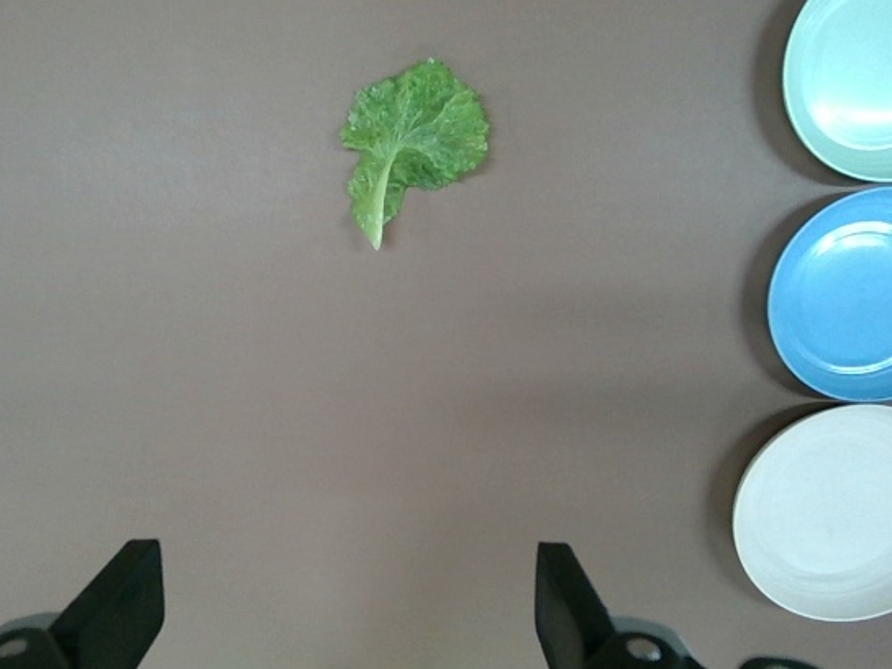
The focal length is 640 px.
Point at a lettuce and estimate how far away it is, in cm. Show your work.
Pixel: (414, 135)
Opposite edges: (347, 187), (471, 87)
Size in pixels = √((471 − 347)² + (187 − 87)²) = 159 px
Physical size ≈ 14.2 cm
Distance = focal length × physical size ÷ size in pixels = 640 × 14.2 ÷ 159 = 57.2 cm
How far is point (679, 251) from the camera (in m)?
0.60
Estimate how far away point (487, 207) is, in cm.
59.7
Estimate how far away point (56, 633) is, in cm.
11.5
